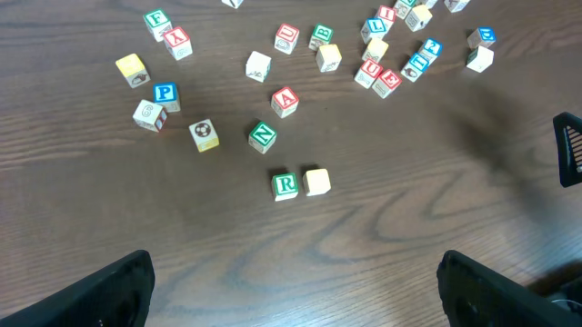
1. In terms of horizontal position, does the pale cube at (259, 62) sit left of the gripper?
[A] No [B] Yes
[B]
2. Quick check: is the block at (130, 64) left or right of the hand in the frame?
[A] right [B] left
[B]
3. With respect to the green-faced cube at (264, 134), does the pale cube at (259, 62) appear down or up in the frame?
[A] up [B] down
[A]
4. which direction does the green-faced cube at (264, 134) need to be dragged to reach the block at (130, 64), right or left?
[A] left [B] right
[A]
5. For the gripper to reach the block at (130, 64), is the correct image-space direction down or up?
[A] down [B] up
[B]
